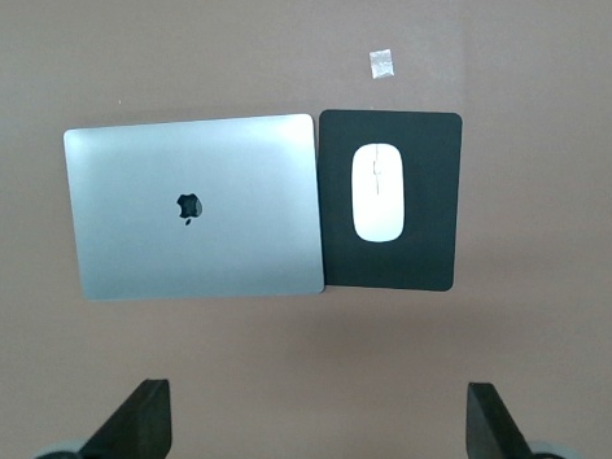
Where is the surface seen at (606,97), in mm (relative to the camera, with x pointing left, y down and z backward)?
(-330, -145, -517)

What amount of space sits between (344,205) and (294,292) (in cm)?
12.0

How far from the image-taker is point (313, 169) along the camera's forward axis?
0.576m

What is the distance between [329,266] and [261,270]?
8.2 cm

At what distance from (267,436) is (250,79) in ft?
1.457

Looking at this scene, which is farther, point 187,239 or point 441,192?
point 187,239

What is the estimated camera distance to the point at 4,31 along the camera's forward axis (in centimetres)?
62.2

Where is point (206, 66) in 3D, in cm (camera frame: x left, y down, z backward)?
(11.5, -19.0, -58.7)

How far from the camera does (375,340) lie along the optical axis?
0.612m

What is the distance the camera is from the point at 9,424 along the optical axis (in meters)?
0.720

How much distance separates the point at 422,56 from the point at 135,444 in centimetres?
50.8

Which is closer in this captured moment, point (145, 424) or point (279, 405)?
point (145, 424)

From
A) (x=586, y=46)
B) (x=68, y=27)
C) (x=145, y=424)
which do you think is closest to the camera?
(x=145, y=424)

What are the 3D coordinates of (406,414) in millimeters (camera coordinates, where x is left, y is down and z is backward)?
(-125, 228, -623)

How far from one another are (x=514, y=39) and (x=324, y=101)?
22.1 centimetres

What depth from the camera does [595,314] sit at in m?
0.561

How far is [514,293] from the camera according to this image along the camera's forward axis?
1.880ft

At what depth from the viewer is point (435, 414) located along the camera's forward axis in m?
0.616

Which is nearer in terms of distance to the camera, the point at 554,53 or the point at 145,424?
the point at 145,424

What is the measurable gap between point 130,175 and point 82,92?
0.117 metres

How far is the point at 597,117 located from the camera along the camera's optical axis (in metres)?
0.522

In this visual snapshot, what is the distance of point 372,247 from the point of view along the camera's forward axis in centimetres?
59.0

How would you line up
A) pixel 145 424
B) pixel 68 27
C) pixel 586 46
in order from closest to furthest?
1. pixel 145 424
2. pixel 586 46
3. pixel 68 27
